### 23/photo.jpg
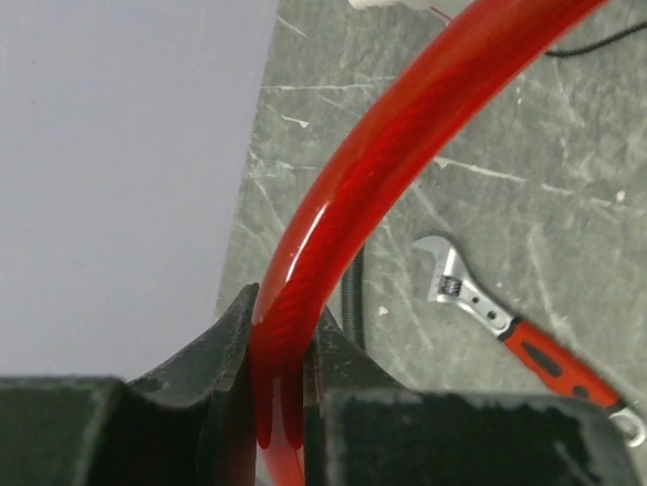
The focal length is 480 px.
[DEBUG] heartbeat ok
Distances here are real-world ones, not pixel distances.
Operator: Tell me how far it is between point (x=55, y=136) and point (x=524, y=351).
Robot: Somewhere around 50.8 cm.
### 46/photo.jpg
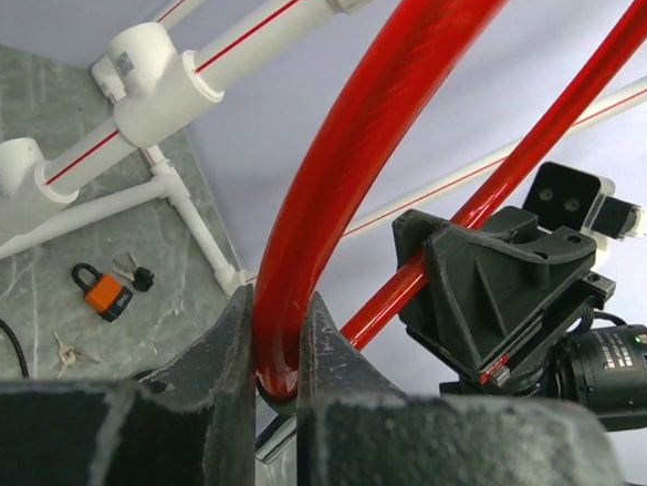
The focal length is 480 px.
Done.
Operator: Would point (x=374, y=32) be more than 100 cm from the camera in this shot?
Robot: no
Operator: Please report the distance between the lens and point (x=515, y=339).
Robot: I'd say 24.5 cm.
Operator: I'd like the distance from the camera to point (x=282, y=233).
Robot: 9.4 cm, roughly.
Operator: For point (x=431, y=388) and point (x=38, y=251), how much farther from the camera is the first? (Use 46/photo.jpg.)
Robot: About 28.9 cm.
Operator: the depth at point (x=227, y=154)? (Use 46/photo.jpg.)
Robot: Depth: 90.0 cm.
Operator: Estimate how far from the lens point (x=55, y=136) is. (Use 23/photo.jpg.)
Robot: Around 48.2 cm.
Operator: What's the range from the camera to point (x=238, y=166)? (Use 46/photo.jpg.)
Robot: Somewhere near 89.4 cm.
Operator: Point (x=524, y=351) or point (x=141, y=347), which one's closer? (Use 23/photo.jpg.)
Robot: Going with point (x=524, y=351).
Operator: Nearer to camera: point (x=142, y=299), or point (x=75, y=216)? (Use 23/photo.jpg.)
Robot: Going with point (x=75, y=216).
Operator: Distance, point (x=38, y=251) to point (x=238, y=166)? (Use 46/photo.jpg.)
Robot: I'd say 44.2 cm.
